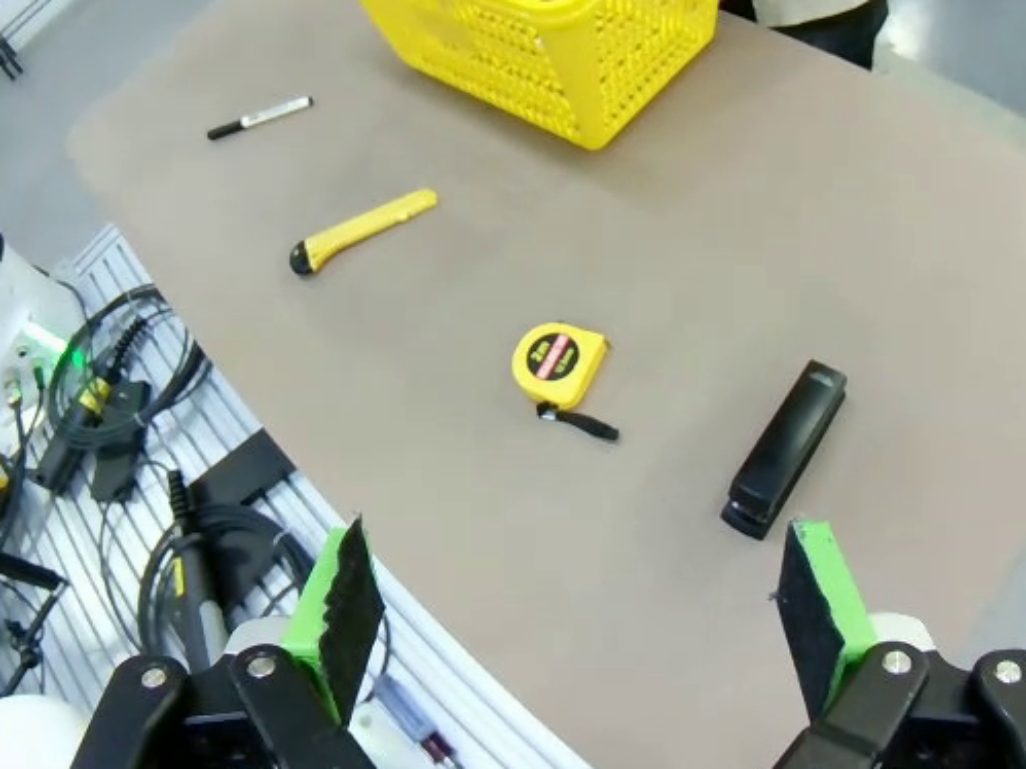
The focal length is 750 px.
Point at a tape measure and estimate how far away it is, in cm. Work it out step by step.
Pixel: (558, 356)
Opposite edges: (556, 322), (567, 422)
Span in pixels = √((567 - 556)² + (422 - 322)²) = 101 px
Actual span ≈ 7.4 cm
Depth = focal length · actual span / span in pixels = 750 · 7.4 / 101 = 55.0 cm
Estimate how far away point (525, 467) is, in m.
0.51
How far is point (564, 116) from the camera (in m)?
0.61
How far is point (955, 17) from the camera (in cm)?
191.7
